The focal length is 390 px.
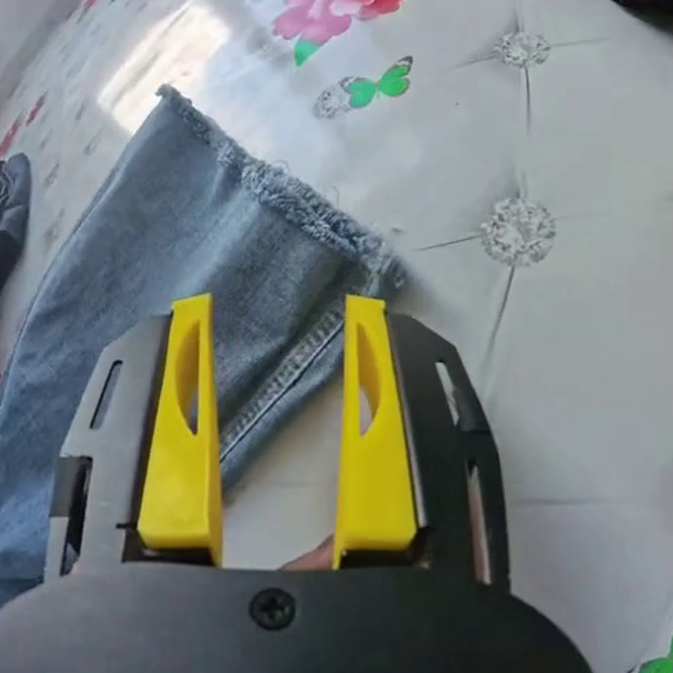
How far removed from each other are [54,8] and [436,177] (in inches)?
78.88

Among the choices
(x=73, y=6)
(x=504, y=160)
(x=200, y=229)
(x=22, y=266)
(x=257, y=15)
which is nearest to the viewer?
(x=504, y=160)

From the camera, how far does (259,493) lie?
250 millimetres

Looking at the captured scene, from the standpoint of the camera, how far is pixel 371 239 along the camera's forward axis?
25.2 cm

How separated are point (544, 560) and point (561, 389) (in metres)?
0.091

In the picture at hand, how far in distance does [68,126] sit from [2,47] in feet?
4.477

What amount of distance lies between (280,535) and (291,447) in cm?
6.0

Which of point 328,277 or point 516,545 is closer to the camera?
point 516,545

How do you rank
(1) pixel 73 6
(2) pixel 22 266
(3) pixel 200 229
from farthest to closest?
(1) pixel 73 6
(2) pixel 22 266
(3) pixel 200 229

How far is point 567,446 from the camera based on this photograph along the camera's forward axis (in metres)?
0.190

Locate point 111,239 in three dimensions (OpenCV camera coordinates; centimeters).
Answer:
(-21.9, -9.6, 32.9)

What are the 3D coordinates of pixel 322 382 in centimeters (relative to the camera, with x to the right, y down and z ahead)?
(-0.9, 3.0, 25.0)

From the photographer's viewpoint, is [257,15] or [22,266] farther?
[22,266]

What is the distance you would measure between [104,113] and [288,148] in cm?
46.5

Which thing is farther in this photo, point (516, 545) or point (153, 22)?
point (153, 22)

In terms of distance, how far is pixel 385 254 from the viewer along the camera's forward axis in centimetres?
24.6

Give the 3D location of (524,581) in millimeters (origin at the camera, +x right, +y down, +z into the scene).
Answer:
(107, 130, 179)

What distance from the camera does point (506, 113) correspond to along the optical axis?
241 millimetres

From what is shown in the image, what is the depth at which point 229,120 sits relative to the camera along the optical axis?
35.8 centimetres

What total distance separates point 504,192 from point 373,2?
0.271 meters

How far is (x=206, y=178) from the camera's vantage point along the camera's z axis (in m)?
0.324

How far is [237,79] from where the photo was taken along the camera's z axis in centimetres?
37.2

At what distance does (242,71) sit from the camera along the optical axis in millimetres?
373
